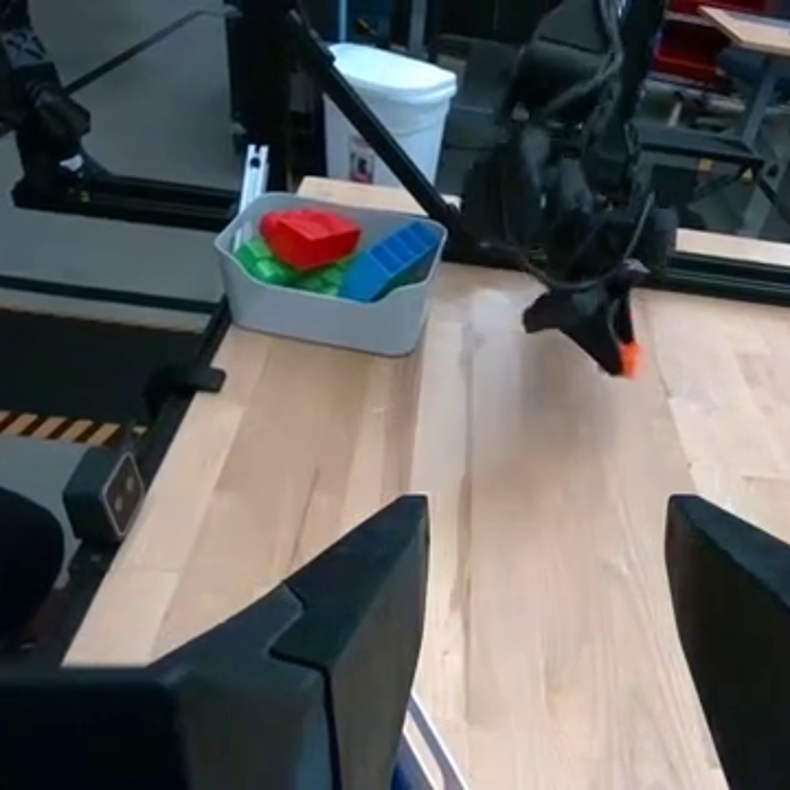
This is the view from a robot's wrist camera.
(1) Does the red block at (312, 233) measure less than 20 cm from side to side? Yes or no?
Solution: yes
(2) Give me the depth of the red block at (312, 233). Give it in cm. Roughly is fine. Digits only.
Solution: 65
